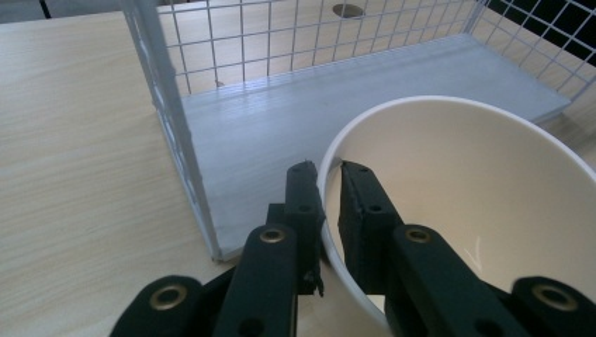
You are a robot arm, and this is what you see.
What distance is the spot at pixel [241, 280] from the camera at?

5.7 cm

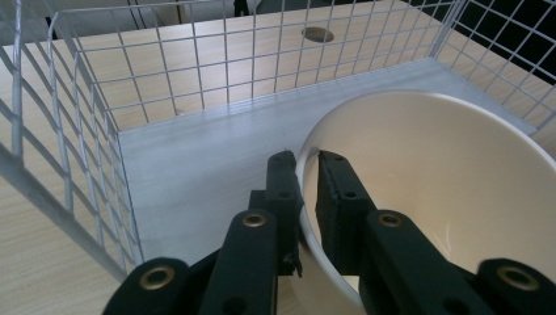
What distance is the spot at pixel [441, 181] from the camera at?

17.7 cm

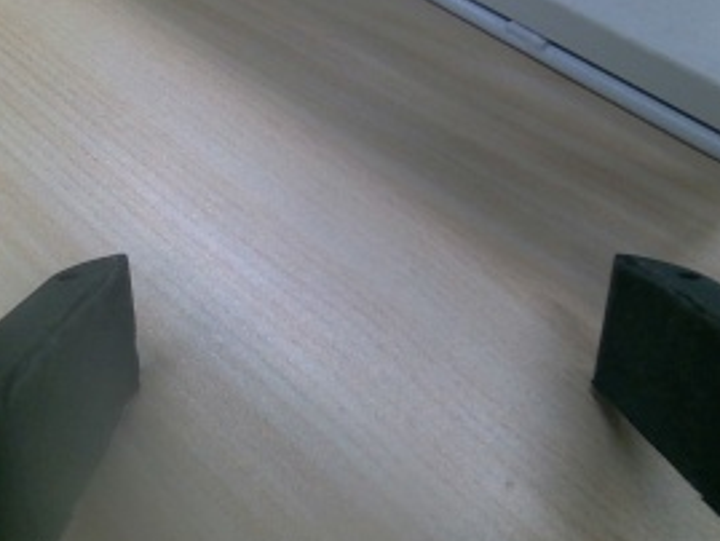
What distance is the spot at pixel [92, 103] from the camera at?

12.6 cm

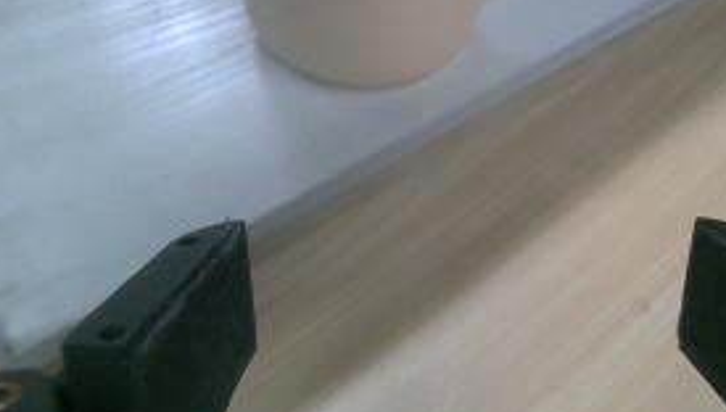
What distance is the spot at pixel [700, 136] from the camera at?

22.2 cm

